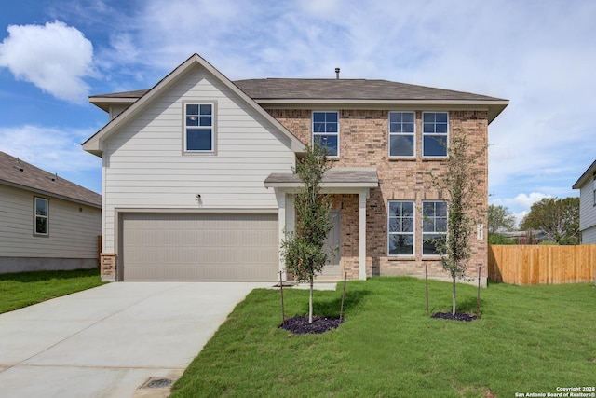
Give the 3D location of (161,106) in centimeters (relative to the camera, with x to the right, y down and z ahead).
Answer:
(-426, -288, 1424)

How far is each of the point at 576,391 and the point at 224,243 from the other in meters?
10.3

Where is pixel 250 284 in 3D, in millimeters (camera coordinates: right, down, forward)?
(-1372, 2499, 13297)

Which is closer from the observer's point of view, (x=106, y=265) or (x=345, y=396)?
(x=345, y=396)

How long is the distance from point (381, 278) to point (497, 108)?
689 centimetres

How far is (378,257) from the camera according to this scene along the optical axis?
48.3 feet

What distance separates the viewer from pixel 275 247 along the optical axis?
14.1m

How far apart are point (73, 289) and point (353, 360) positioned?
9.40 m

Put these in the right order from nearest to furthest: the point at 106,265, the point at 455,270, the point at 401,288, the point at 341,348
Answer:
the point at 341,348 → the point at 455,270 → the point at 401,288 → the point at 106,265

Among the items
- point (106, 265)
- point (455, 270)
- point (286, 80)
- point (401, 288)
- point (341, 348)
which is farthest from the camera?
point (286, 80)

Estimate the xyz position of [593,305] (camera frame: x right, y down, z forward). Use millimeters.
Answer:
(7976, 2864, 12297)

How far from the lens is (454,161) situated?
9438 millimetres

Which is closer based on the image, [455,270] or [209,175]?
[455,270]

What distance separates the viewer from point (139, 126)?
1425 centimetres

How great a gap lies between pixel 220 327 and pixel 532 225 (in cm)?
5403

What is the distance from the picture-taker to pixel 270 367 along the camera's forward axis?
21.2 feet

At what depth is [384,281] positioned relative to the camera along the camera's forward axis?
13.3 m

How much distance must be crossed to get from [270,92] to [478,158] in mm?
7323

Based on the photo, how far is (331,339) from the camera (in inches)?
299

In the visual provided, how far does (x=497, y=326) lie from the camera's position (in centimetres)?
835

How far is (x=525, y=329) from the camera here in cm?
823

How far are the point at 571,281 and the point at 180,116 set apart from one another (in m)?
16.0

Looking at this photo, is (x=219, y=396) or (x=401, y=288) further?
(x=401, y=288)
